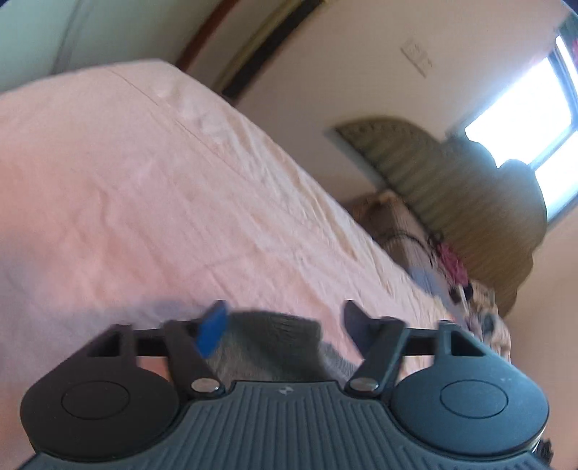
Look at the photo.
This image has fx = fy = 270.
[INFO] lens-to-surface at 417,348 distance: 3.4 inches
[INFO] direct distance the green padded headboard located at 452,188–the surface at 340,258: 44.5 inches
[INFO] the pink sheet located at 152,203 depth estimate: 8.2 inches
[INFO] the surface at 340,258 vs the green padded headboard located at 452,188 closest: The surface at 340,258
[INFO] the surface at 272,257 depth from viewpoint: 11.0 inches
